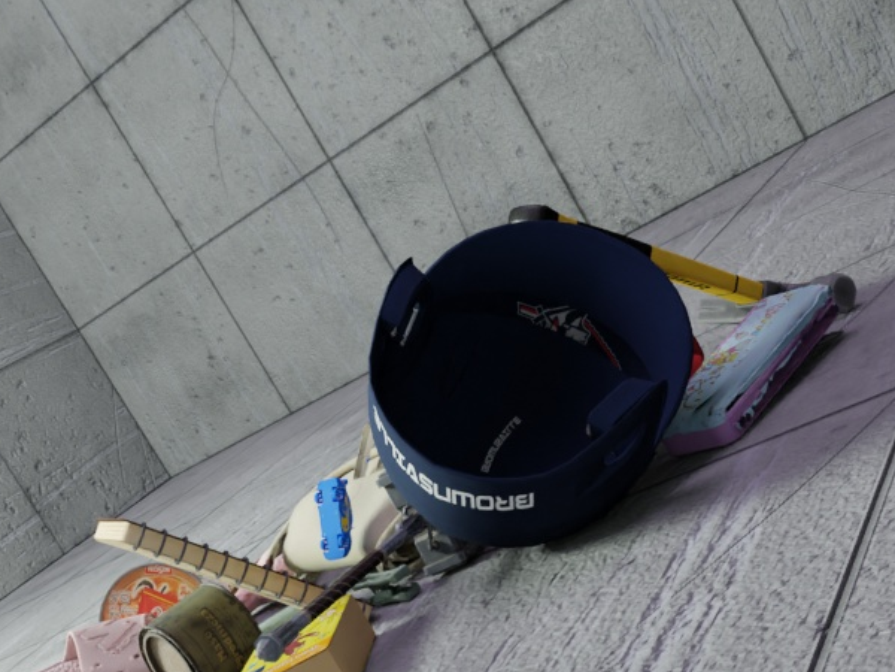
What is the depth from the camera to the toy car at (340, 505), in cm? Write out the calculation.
Opposite edges: (355, 458), (342, 557)
Physical size parallel to the image plane ≈ 9.2 cm
Apparent size = √((355 − 342)² + (557 − 458)²) = 100 px
Focal length ≈ 1370 px
Distance from the camera = focal length × physical size ÷ apparent size = 1370 × 9.2 ÷ 100 = 126.0 cm
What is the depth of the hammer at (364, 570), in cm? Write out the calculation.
Opposite edges: (254, 652), (445, 535)
Physical size parallel to the image plane ≈ 17.2 cm
Apparent size = √((445 − 254)² + (652 − 535)²) = 224 px
Distance from the camera = focal length × physical size ÷ apparent size = 1370 × 17.2 ÷ 224 = 105.2 cm
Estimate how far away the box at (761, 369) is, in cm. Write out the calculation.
Opposite edges: (815, 284), (678, 455)
Physical size parallel to the image plane ≈ 17.8 cm
Apparent size = √((815 − 678)² + (455 − 284)²) = 219 px
Distance from the camera = focal length × physical size ÷ apparent size = 1370 × 17.8 ÷ 219 = 111.4 cm
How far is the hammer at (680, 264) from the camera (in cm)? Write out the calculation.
Opposite edges: (511, 222), (855, 301)
Physical size parallel to the image plane ≈ 31.6 cm
Apparent size = √((855 − 511)² + (301 − 222)²) = 353 px
Distance from the camera = focal length × physical size ÷ apparent size = 1370 × 31.6 ÷ 353 = 122.6 cm
